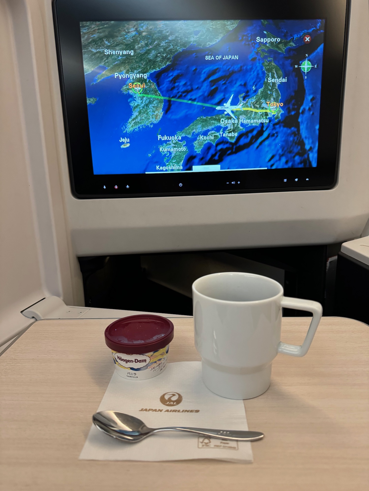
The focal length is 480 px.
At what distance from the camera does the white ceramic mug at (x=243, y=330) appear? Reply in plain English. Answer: 423 millimetres, roughly.
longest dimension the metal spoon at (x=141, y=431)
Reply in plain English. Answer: 141 millimetres or so.
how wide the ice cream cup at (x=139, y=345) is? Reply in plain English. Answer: About 71 millimetres across.
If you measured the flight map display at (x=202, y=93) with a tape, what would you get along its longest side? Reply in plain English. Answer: I'd put the flight map display at (x=202, y=93) at 360 millimetres.
